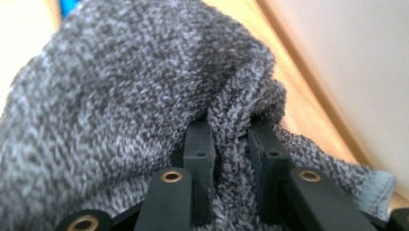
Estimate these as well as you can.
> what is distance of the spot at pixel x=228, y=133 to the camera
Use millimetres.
87 mm
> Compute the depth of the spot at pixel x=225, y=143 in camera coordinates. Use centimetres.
8.7 cm
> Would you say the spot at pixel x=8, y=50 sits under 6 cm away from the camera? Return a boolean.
false
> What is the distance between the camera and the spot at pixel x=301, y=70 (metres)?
0.137 m
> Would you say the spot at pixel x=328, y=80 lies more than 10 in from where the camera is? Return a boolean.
false
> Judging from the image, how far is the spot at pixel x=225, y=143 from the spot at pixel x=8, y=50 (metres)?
0.121 m
